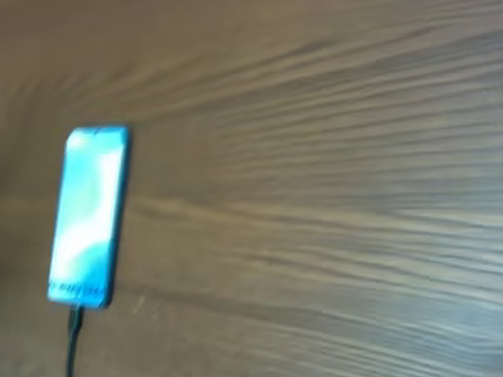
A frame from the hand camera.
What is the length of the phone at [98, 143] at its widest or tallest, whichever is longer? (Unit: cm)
16.1 cm.
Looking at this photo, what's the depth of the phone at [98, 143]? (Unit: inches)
19.1 in.
